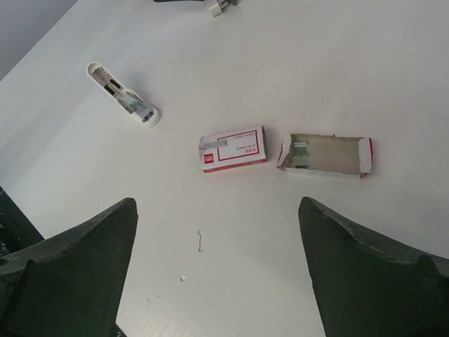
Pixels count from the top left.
Would you say the pink staple box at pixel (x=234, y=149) is left or right of the gripper?
=> right
From the tips of the fingers, how far forward along the approach axis is the pink staple box, in centimetres? Number only.
=> 12.5
